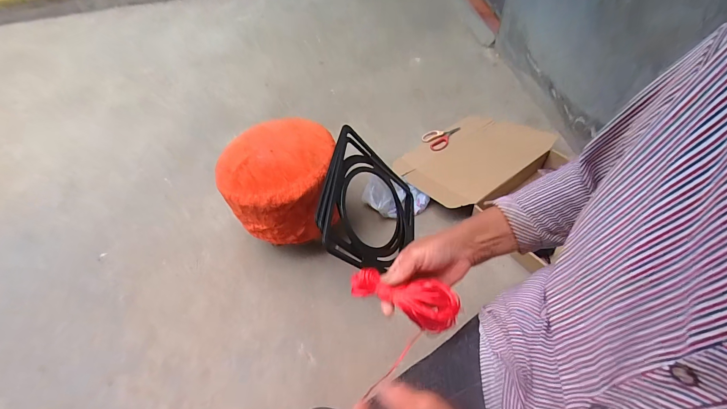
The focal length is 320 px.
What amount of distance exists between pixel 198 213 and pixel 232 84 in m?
0.607

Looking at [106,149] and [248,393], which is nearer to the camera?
[248,393]

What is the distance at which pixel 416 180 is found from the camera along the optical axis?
1012mm

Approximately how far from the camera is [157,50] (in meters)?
1.614

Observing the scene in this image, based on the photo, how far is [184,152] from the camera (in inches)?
46.81

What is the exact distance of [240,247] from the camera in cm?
95.2

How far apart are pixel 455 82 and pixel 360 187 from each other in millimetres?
632

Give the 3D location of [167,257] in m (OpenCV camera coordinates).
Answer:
(-0.583, 0.156, 0.960)

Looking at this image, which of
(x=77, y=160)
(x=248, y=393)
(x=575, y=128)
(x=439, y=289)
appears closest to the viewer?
(x=439, y=289)

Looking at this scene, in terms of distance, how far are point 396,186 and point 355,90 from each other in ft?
1.721

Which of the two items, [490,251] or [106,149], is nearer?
[490,251]

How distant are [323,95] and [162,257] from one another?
815mm

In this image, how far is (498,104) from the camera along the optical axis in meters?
1.193

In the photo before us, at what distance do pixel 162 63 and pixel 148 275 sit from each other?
3.994 feet

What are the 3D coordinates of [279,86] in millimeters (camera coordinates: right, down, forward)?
(-349, -492, 1344)

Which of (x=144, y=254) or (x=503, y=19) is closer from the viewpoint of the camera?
(x=144, y=254)

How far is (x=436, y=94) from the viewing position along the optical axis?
1.303m

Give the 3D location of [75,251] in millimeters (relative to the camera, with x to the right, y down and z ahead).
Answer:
(-891, 146, 1000)

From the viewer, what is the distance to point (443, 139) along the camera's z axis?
1.105m

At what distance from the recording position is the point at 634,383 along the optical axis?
25.2 cm

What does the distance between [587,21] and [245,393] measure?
48.28 inches

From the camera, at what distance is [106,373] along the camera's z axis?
79.4 cm

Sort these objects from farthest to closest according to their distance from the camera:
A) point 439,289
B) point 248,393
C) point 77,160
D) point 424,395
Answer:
1. point 77,160
2. point 248,393
3. point 439,289
4. point 424,395
